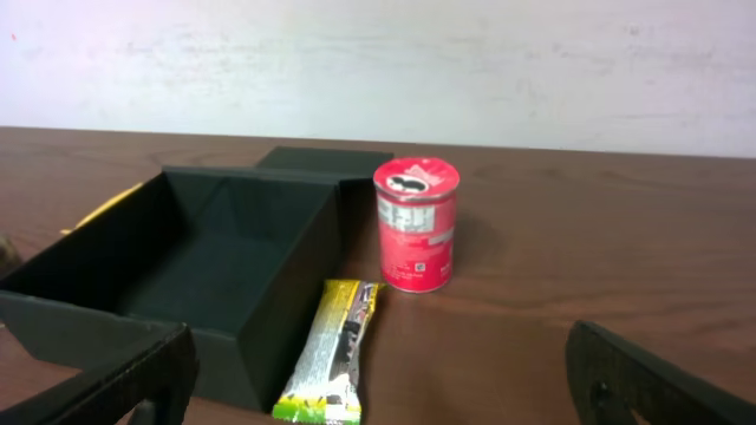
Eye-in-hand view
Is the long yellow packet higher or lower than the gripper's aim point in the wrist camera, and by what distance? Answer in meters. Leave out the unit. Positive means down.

0.15

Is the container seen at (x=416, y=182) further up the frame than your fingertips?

yes

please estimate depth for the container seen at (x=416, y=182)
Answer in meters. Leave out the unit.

0.31

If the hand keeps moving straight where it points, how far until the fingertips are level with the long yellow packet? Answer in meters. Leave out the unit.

0.10

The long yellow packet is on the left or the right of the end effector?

left

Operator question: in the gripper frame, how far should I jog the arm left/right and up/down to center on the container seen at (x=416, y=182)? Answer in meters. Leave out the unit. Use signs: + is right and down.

[0.03, 0.04]

